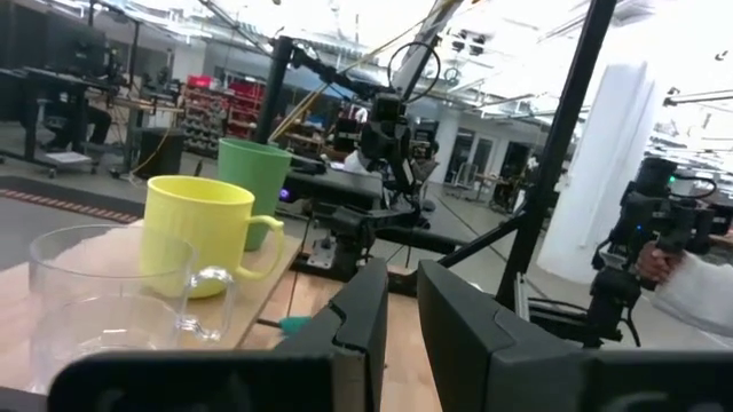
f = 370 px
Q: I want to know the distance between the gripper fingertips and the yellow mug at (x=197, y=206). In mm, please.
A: 236 mm.
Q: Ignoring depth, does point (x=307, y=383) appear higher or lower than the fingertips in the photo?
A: In the photo, point (x=307, y=383) appears lower than the fingertips.
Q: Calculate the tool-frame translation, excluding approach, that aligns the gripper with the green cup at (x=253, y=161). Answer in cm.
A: The in-plane displacement from the gripper axis to the green cup at (x=253, y=161) amounts to 14.6 cm to the left and 3.9 cm down.
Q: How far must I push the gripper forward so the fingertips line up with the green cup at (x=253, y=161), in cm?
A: 32.7 cm along the approach axis.
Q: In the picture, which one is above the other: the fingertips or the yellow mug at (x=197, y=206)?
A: In the picture, the yellow mug at (x=197, y=206) is above the fingertips.
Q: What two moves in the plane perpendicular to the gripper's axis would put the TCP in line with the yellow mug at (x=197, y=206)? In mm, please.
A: To line the gripper up with the yellow mug at (x=197, y=206) in its own frame, it should move 147 mm to the left and 42 mm down.
